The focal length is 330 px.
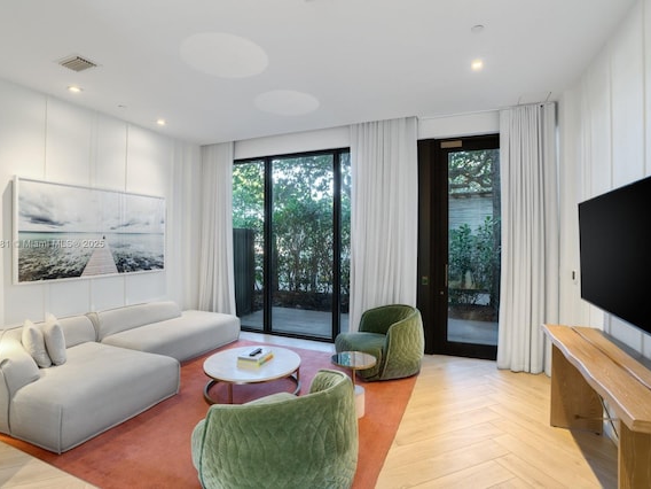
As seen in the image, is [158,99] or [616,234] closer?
[616,234]

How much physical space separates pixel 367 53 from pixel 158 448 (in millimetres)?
3337

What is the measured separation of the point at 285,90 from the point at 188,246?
3.02m

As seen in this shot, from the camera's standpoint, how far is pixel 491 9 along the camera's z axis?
2.16 m

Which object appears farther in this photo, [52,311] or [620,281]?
[52,311]

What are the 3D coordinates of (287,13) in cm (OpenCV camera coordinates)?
(-26, -153, 218)

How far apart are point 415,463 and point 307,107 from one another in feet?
11.5

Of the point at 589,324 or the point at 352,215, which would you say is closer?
the point at 589,324

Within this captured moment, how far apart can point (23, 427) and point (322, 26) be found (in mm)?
3508

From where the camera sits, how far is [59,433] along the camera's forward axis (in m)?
2.19

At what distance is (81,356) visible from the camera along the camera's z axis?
9.80ft

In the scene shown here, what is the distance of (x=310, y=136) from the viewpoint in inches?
187

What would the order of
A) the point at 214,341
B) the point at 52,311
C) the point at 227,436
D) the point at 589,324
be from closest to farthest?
the point at 227,436 → the point at 589,324 → the point at 52,311 → the point at 214,341

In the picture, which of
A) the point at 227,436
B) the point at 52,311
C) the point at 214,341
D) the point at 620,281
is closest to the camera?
the point at 227,436

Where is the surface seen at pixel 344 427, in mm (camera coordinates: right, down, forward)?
(100, 973, 1754)

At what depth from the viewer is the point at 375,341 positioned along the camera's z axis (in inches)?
140

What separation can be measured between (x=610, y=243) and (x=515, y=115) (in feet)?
7.09

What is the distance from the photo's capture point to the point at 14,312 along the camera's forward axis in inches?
124

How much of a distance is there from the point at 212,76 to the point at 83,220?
87.7 inches

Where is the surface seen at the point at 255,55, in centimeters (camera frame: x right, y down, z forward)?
(-58, -154, 268)

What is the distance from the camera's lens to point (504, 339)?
12.3 feet

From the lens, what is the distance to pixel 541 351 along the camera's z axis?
3620mm

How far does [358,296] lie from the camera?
14.2ft
